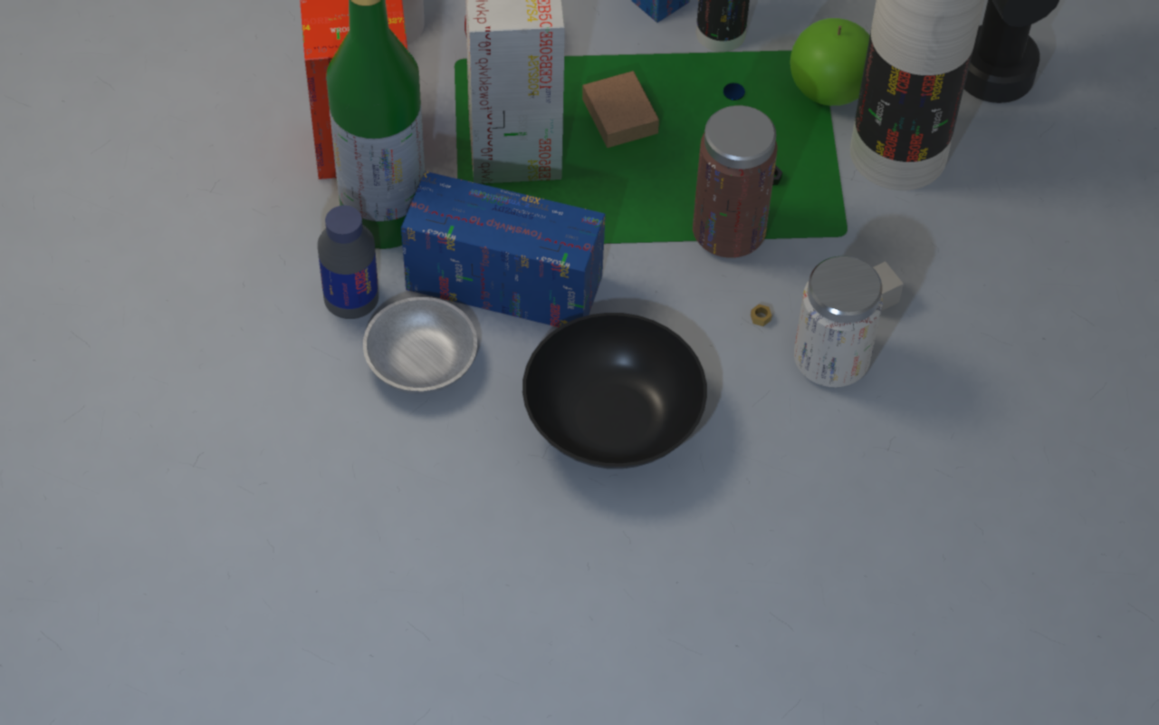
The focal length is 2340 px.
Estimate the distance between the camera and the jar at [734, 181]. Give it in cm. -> 196
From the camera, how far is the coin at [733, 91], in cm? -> 215
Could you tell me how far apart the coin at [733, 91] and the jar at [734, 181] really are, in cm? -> 22
